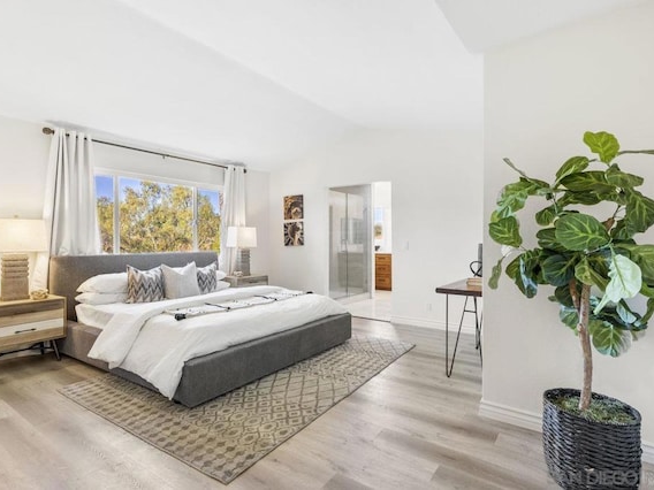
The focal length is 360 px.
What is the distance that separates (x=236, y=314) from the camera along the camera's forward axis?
313 centimetres

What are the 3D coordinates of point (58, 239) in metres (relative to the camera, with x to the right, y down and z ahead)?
(-2.94, -0.06, 3.88)

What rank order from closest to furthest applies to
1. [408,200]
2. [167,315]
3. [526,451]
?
1. [526,451]
2. [167,315]
3. [408,200]

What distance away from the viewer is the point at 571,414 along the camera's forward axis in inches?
68.4

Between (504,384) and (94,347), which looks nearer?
(504,384)

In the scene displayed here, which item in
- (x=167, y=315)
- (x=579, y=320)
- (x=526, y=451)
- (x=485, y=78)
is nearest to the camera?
(x=579, y=320)

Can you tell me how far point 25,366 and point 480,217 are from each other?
524 cm

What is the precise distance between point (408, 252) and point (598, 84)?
3220 mm

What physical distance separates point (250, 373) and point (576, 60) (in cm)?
312

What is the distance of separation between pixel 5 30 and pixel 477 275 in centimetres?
441

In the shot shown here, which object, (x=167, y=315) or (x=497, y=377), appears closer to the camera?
(x=497, y=377)

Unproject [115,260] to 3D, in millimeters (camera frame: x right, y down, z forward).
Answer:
(-2489, 183, 4201)

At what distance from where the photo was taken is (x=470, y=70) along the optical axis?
299cm

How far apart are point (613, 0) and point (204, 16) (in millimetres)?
2561

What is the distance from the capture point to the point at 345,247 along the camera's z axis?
22.5ft

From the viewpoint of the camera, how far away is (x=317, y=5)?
238 cm

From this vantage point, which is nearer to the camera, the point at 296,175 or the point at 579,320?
the point at 579,320

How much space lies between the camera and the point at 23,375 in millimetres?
3182

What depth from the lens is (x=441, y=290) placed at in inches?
124

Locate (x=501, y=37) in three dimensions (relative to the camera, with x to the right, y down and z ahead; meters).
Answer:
(1.10, -1.32, 2.34)

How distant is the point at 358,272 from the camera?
7099 mm

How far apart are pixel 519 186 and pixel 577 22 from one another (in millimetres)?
1229

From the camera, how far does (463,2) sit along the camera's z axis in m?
2.03
